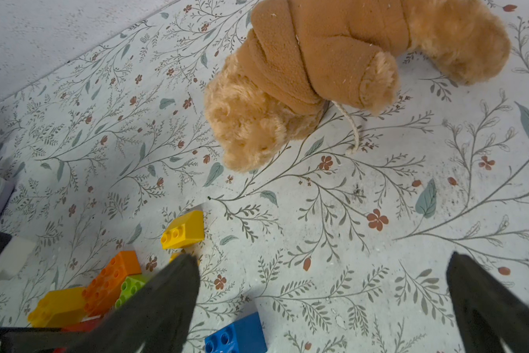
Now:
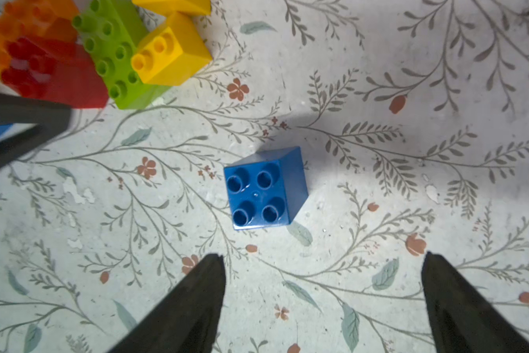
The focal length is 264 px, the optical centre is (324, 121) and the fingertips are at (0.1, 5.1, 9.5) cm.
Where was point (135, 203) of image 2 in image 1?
out of view
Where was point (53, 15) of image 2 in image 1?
[124, 272]
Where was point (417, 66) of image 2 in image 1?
[311, 237]
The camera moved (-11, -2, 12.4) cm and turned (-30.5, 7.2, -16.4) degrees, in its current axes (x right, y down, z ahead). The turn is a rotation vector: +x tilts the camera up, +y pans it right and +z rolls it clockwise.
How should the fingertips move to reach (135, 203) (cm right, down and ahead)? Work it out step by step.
In image 1: out of view, so can't triangulate
Estimated depth ≈ 19.3 cm
Right of the camera ≈ -13.9 cm
Down from the camera ≈ 5.6 cm
From the fingertips = (right, down, depth) - fingertips = (-13.9, 5.6, 19.3) - (0.1, 5.1, 9.5) = (-14.0, 0.5, 9.8) cm
Between the fingers? no
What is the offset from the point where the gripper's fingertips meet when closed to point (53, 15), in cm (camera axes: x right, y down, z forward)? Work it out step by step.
In image 1: (124, 272)
Lens distortion: small, but non-square pixels can throw off triangulation
Estimated depth ≈ 17.1 cm
Right of the camera ≈ -17.6 cm
Down from the camera ≈ -6.4 cm
From the fingertips = (right, down, depth) - fingertips = (-17.6, -6.4, 17.1) - (0.1, 5.1, 9.5) = (-17.7, -11.5, 7.6) cm
Between the fingers? no
